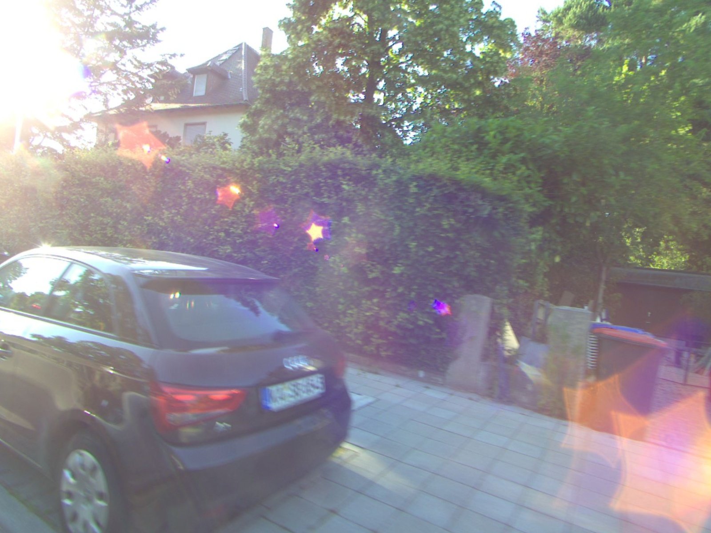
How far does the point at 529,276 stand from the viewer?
319 inches

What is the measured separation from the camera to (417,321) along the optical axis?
18.9 ft

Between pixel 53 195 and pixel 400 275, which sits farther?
pixel 53 195

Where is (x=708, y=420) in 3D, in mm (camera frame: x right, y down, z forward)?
(4612, 1943, 5652)

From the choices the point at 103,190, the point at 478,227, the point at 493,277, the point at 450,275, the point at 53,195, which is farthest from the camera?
the point at 53,195

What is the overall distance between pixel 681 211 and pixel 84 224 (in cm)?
1170

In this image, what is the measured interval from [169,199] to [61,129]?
40.2 ft

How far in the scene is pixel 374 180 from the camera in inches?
244

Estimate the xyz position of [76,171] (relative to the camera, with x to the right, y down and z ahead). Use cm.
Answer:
(-629, -205, 997)

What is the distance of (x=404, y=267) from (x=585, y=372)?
2.42m

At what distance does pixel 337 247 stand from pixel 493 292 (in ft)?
7.73

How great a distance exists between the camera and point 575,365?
193 inches

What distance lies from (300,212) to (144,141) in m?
10.5

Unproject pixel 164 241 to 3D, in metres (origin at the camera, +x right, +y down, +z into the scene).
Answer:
(-3.65, -0.45, 8.41)

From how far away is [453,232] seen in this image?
5.59 meters

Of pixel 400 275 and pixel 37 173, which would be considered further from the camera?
pixel 37 173

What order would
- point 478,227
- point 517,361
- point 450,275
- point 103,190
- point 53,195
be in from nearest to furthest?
point 517,361 → point 450,275 → point 478,227 → point 103,190 → point 53,195

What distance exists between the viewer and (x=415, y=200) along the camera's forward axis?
5.80m

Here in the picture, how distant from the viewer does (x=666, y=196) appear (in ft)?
25.1

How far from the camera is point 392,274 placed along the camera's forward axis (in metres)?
5.88

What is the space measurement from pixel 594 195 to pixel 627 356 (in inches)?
129

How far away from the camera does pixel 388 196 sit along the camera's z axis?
5989 mm

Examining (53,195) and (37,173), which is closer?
(53,195)
